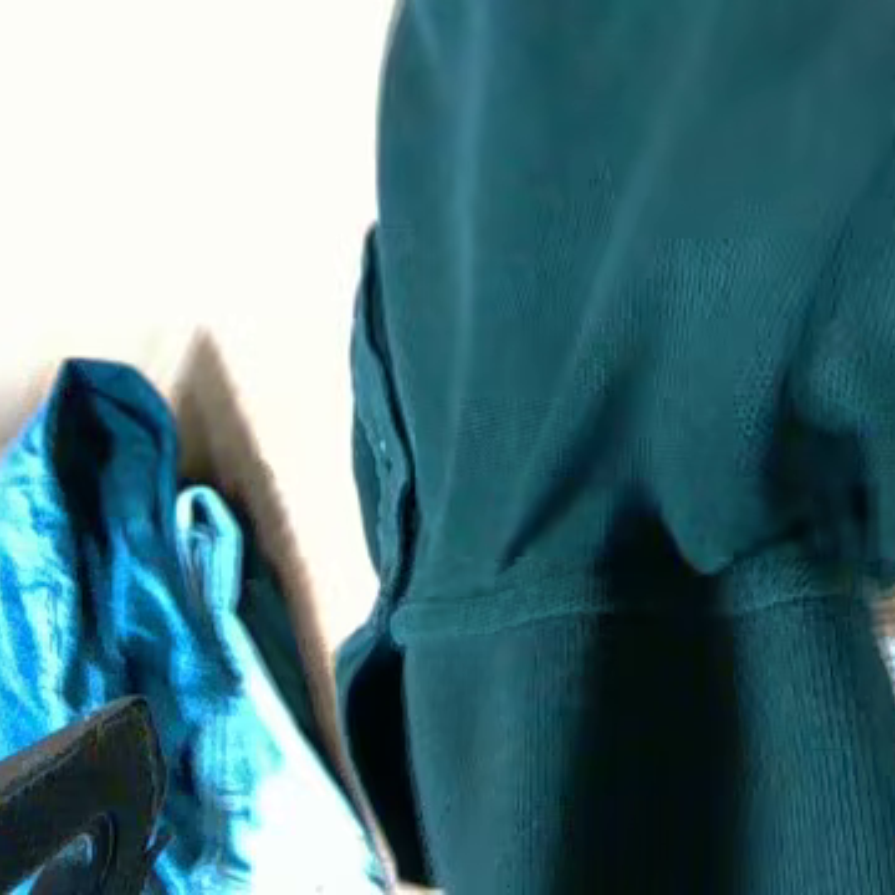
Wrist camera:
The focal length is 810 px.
Q: how far do the fingers have to go forward to get to the blue garment at column 95, row 575
Options: 25 cm | 52 cm
A: 25 cm
Q: L/R offset to the blue garment at column 95, row 575 from the tips?
Options: right 23 cm | left 23 cm
A: left 23 cm
